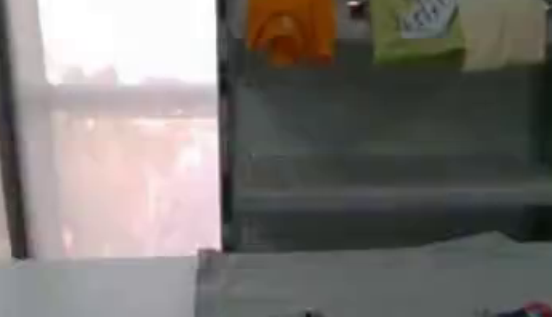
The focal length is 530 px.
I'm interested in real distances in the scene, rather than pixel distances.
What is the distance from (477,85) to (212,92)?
0.793 m

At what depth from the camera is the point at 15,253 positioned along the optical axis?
174.1cm

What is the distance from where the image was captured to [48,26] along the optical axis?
165.3 cm

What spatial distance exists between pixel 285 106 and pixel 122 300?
1077mm

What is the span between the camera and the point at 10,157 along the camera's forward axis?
5.552ft

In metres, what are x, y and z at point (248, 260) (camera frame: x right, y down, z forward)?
(-0.031, 0.114, 0.584)

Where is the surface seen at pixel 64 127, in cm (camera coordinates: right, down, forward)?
(-67.9, -9.7, 170.1)

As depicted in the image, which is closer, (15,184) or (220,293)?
(220,293)

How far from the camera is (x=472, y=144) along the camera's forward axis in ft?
5.199

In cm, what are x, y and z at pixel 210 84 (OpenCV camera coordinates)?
(-20.6, -22.9, 168.4)

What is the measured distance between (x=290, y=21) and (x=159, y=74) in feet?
2.347

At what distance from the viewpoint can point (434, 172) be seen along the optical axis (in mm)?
1371

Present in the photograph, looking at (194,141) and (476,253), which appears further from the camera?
(194,141)

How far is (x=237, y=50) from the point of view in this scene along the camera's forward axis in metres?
1.467

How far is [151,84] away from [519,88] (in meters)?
1.106

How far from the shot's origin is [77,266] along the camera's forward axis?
1.869ft

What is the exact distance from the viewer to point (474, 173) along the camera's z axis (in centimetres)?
135.5

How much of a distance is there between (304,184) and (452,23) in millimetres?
469

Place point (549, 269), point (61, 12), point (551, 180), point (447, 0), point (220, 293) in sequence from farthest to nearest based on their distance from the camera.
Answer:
point (61, 12) > point (551, 180) > point (447, 0) > point (549, 269) > point (220, 293)

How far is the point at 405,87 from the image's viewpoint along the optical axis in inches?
60.43

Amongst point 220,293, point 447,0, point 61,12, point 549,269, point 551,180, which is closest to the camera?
point 220,293

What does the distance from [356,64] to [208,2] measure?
496 millimetres

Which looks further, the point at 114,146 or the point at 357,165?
the point at 114,146
